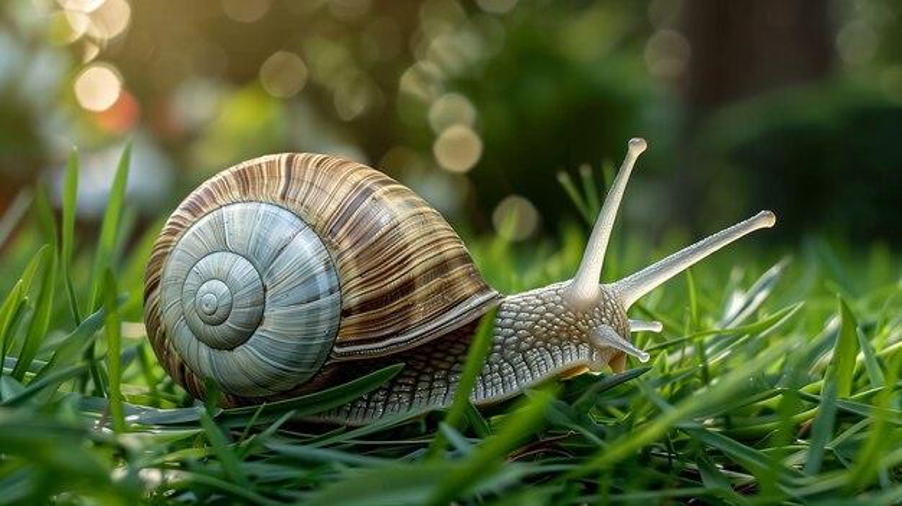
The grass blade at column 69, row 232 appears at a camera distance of 7.0 in.
